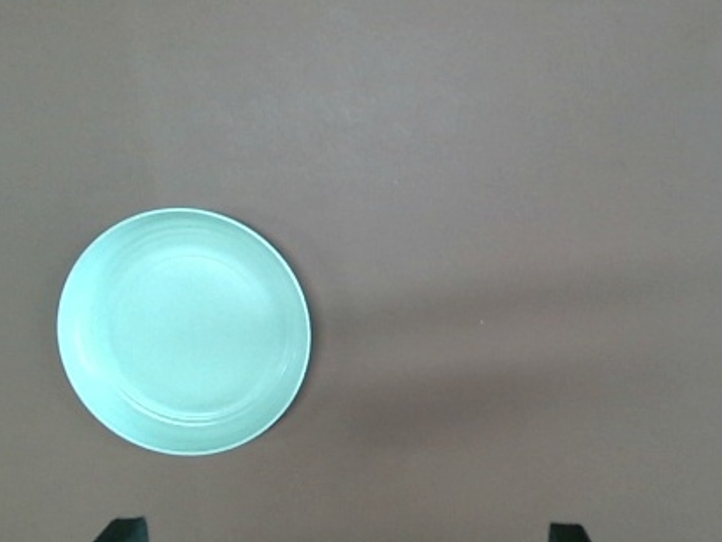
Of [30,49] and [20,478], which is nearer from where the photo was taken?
[30,49]

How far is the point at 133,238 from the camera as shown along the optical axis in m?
0.54

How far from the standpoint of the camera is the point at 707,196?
1.733ft

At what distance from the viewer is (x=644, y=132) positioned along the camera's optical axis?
20.68 inches

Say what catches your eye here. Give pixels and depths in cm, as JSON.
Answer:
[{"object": "green plate", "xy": [184, 331], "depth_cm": 55.8}]

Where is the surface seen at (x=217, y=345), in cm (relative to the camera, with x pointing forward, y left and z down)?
(55.8, 11.6, 6.1)

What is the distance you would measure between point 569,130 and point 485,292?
14.5cm

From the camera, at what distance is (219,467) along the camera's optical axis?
1.878 ft

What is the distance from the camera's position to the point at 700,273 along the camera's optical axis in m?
0.54

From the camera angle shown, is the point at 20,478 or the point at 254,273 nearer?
the point at 254,273

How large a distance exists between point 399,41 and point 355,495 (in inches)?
14.65

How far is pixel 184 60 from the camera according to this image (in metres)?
0.54

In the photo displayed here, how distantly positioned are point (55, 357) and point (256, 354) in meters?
0.17

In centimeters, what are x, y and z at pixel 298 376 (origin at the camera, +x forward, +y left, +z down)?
(53.8, 4.9, 8.4)

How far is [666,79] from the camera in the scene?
1.706 ft

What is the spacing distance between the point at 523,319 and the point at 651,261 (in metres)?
0.11

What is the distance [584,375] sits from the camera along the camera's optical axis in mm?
548
